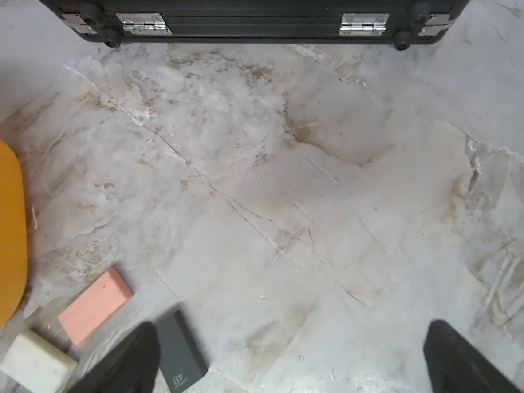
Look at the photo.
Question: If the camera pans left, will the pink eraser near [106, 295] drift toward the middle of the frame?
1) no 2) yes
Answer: 2

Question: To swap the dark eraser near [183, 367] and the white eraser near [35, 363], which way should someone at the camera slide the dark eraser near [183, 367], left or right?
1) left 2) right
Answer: 1

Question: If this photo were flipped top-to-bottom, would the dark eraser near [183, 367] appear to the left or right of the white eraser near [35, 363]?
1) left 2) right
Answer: 2

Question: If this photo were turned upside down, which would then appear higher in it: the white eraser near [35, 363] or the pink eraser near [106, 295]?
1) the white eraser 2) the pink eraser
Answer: 1

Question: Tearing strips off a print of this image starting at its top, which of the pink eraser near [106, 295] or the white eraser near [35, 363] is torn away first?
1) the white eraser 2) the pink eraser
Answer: 2

